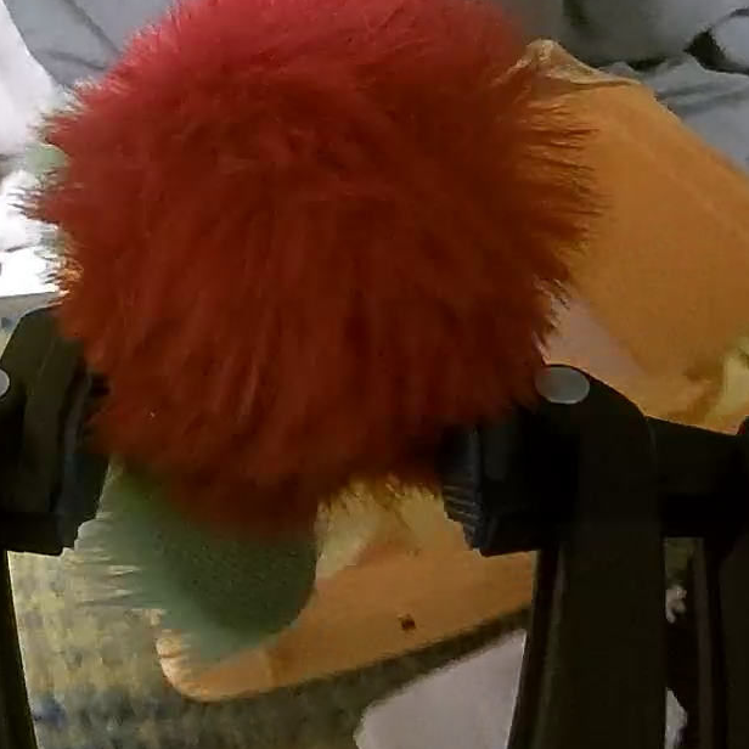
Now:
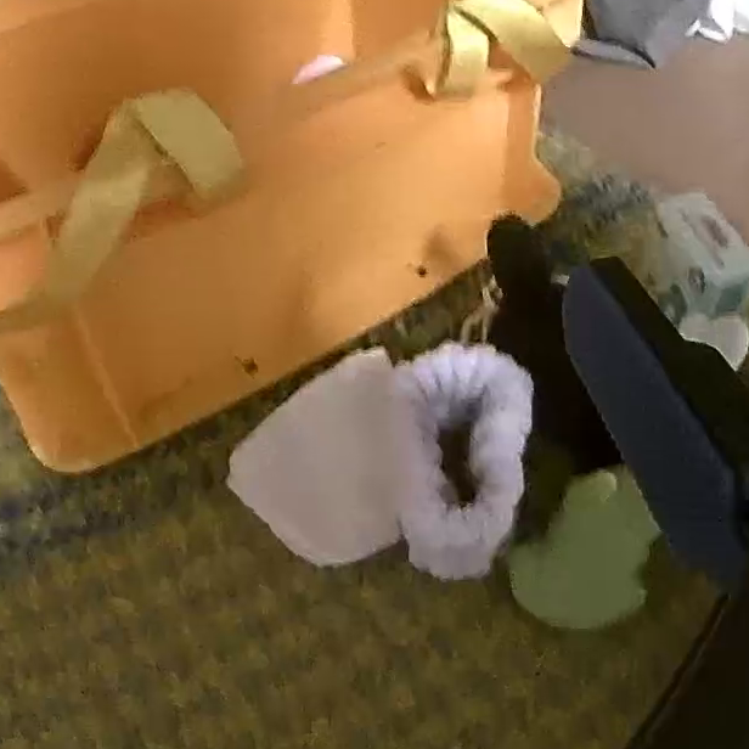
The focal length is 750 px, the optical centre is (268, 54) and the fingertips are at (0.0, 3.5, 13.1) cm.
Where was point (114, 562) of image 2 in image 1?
out of view
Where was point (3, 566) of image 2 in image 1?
out of view
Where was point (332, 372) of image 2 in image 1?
[497, 651]
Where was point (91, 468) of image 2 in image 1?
[216, 697]
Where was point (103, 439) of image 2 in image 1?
[239, 676]
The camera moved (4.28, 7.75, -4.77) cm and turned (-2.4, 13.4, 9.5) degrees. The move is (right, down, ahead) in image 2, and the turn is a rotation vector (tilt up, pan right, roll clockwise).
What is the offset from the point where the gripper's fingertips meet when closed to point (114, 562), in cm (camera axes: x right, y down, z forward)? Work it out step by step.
Match in image 1: out of view, so can't triangulate
Depth by eye ≈ 23.4 cm
Right of the camera ≈ -5.9 cm
Down from the camera ≈ 19.4 cm
From the fingertips = (right, down, depth) − fingertips = (-5.9, 19.4, 23.4) − (0.0, 3.5, 13.1) = (-5.9, 15.9, 10.3) cm
Between the fingers? no
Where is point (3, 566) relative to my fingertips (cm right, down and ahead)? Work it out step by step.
Match in image 1: out of view, so can't triangulate
Depth by eye ≈ 23.0 cm
Right of the camera ≈ -10.4 cm
Down from the camera ≈ 20.1 cm
From the fingertips = (right, down, depth) − fingertips = (-10.4, 20.1, 23.0) − (0.0, 3.5, 13.1) = (-10.4, 16.6, 9.9) cm
Between the fingers? no
